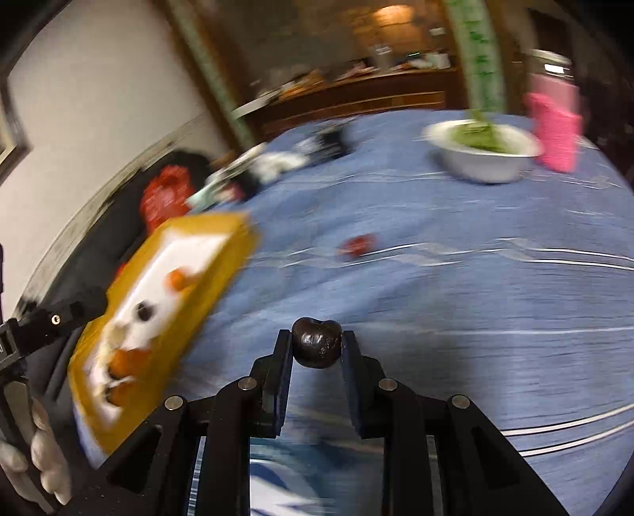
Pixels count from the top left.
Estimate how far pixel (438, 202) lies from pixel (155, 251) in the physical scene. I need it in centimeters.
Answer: 44.7 cm.
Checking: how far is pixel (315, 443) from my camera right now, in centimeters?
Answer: 12.7 cm.
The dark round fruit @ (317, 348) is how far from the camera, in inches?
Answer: 4.3 in.
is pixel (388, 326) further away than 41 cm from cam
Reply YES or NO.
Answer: NO.
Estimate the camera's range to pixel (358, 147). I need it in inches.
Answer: 15.3 in.
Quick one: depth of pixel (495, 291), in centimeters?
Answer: 14.8 cm.
